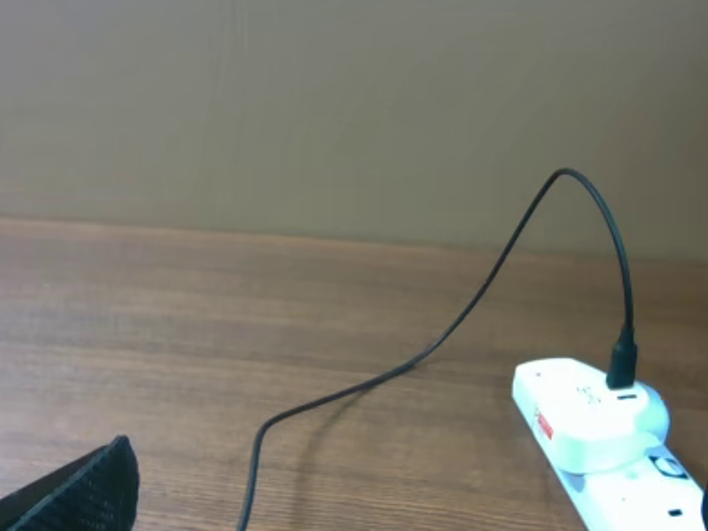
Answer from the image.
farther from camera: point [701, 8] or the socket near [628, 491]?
Point [701, 8] is further away.

